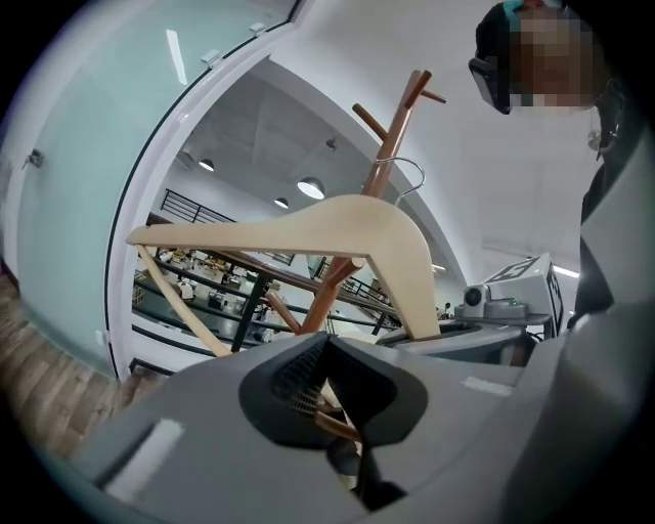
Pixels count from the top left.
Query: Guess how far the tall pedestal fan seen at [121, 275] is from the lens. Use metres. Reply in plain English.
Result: I'd need a view that shows the tall pedestal fan, and this one doesn't.
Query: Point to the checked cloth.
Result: I don't see any checked cloth in this image.
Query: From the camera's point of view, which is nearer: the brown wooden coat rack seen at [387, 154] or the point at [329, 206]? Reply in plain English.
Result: Looking at the brown wooden coat rack seen at [387, 154] and the point at [329, 206], the camera sits closer to the point at [329, 206].
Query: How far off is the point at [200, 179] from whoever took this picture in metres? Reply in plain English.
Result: The point at [200, 179] sits 4.966 m from the camera.
